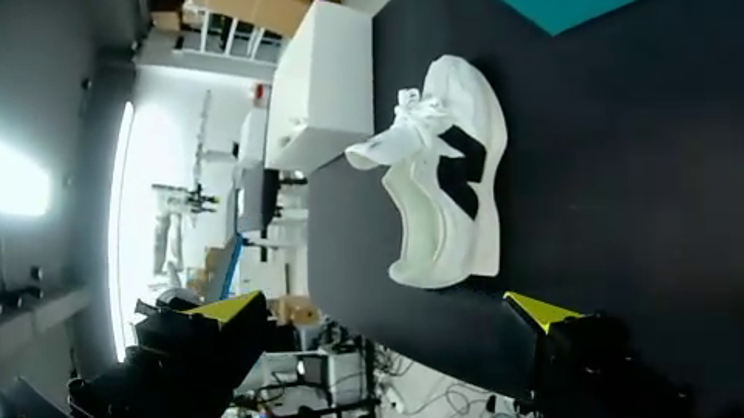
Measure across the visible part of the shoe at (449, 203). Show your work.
Actual size ≈ 24.0 cm
Edge pixels: (407, 90), (476, 274)
Size in pixels = √((476 - 407)² + (274 - 90)²) = 197 px
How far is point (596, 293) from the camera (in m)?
0.25
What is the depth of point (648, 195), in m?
0.22
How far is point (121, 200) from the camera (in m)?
3.51
